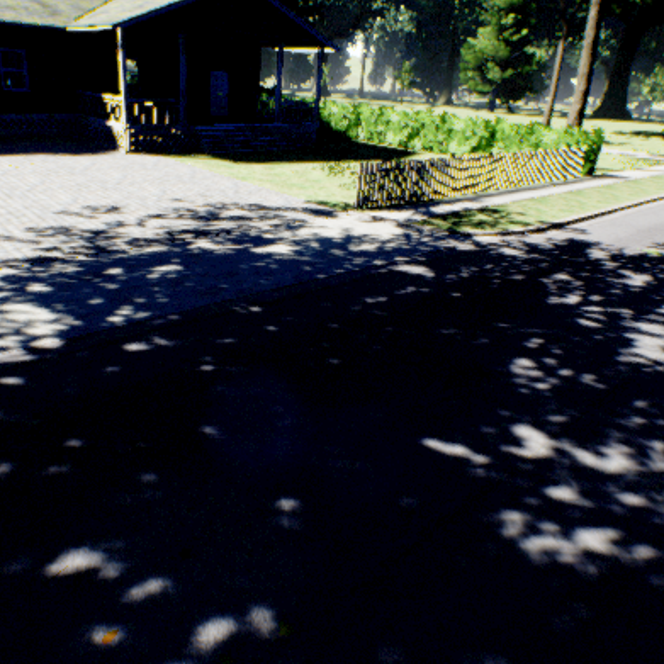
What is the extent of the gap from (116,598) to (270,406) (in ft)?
8.34

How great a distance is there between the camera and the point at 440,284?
386 inches

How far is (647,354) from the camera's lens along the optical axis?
799cm

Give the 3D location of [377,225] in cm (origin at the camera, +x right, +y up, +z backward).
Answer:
(108, 263, -1325)

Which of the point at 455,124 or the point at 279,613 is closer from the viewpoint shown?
the point at 279,613

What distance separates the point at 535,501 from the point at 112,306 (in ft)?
19.4

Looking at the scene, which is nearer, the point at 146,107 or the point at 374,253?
the point at 374,253

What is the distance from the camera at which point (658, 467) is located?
18.4ft

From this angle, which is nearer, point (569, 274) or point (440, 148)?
point (569, 274)

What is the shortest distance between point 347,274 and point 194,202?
6.21 metres

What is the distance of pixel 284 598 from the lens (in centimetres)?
379

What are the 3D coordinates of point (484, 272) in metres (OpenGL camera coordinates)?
(2.90, 1.17, -10.66)

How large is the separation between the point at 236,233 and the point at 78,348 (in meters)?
5.83

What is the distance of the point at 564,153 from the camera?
2156cm

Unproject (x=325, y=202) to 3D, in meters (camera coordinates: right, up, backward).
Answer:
(-0.23, 3.69, -15.29)

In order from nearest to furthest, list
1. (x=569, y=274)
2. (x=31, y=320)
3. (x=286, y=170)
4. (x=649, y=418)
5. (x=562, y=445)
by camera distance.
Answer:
(x=562, y=445) → (x=649, y=418) → (x=31, y=320) → (x=569, y=274) → (x=286, y=170)

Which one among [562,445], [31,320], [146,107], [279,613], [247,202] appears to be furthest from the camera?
[146,107]

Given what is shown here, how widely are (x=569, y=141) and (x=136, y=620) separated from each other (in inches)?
969

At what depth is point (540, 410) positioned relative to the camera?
6361 millimetres

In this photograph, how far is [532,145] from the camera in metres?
24.2

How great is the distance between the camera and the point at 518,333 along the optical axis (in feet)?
26.9

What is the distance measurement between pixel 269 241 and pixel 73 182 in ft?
25.5

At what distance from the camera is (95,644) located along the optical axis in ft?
10.9
